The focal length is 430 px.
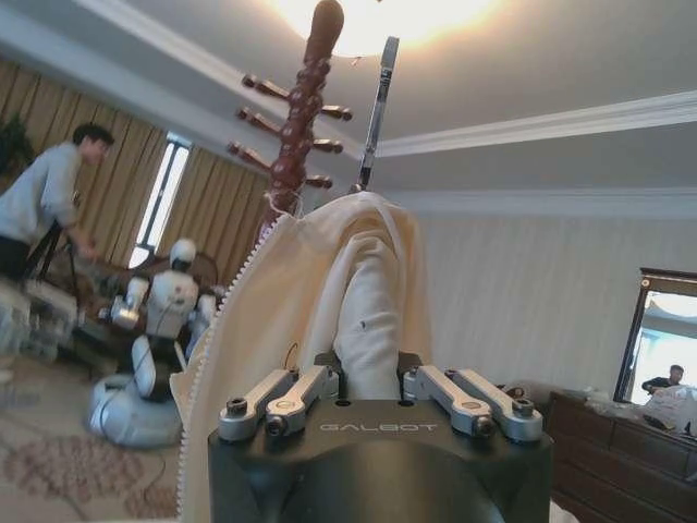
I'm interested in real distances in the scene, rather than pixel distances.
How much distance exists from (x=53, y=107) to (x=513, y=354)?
4860 millimetres

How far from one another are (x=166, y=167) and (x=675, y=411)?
4988 mm

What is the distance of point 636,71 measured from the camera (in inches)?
85.08

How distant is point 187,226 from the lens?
16.455ft

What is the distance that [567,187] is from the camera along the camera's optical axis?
3.548m

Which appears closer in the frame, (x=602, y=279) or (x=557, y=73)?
(x=557, y=73)

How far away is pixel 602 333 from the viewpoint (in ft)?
10.377

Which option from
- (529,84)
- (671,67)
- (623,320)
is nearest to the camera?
(671,67)

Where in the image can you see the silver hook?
[376, 109]

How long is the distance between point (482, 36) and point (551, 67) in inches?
16.92

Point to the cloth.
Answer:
(349, 274)

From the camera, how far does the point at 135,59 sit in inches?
135.85

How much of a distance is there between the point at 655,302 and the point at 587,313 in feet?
1.505

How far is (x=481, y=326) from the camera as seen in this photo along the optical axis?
12.941ft

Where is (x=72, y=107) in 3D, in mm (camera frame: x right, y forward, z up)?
(-2686, 4179, 1562)

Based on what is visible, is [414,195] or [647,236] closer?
[647,236]

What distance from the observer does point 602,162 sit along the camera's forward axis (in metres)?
2.941

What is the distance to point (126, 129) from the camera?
4.494 meters

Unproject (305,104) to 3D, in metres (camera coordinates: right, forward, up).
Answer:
(-0.091, 1.011, 0.382)
